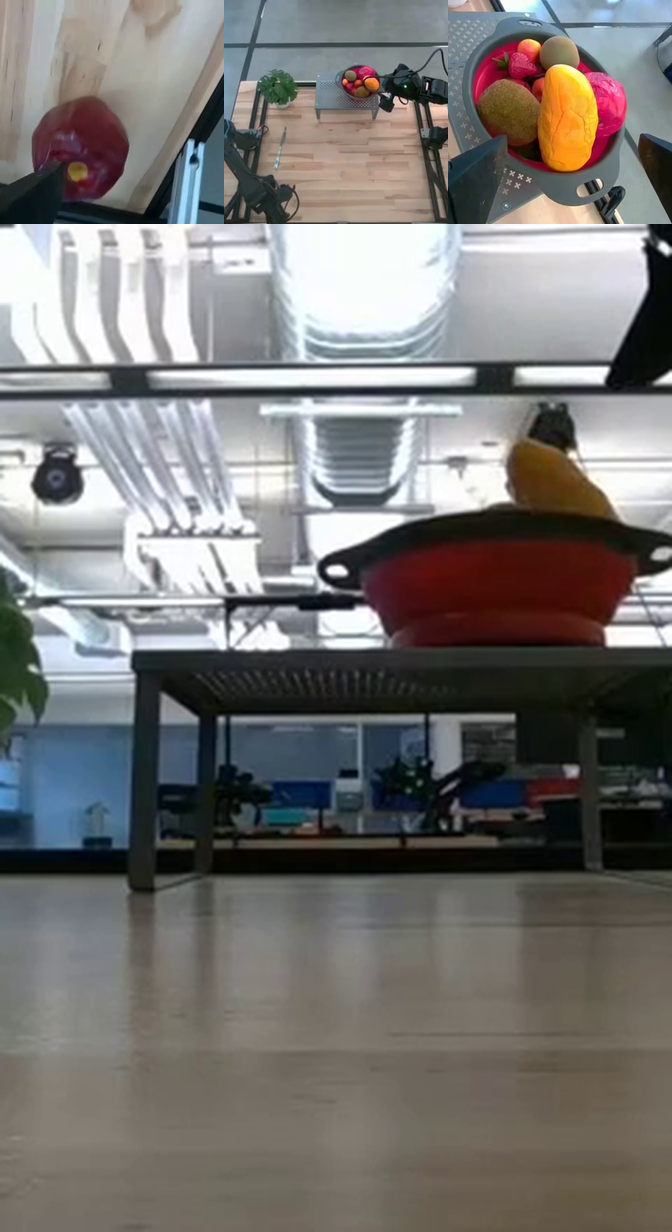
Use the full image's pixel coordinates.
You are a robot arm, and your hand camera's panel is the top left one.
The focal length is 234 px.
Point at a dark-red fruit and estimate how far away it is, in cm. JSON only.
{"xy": [81, 147], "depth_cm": 14.6}
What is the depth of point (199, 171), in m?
0.22
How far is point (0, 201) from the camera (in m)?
0.07
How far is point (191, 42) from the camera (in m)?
0.19
